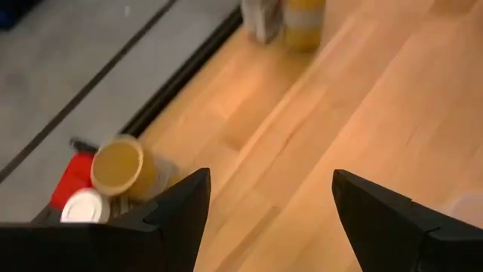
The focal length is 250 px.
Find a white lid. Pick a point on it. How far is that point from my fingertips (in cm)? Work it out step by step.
Where the fingertips would meet: pixel (266, 181), depth ~ 11.0 cm
White lid: pixel (86, 208), depth ~ 23.8 cm
Forward = object depth - fingertip depth = 23.8 - 11.0 = 12.8 cm
Right of the fingertips ~ -16.5 cm
Down from the fingertips ~ 5.0 cm
Distance = sqrt(forward**2 + right**2 + down**2) = sqrt(12.8**2 + (-16.5)**2 + 5.0**2) = 21.5 cm
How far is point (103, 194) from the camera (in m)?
0.249
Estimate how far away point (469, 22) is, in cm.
35.3
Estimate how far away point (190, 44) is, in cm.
159.2
